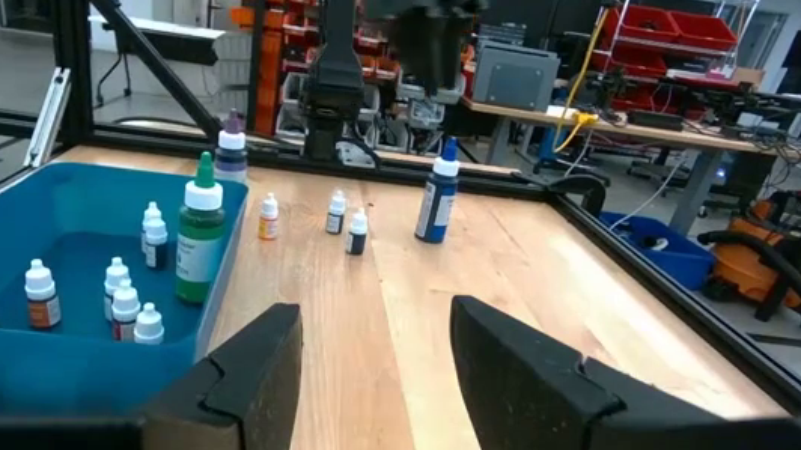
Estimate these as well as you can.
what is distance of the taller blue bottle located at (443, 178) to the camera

527 mm

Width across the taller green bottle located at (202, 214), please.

31 mm

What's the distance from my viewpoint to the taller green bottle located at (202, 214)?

345 mm

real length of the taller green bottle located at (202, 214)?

113 mm

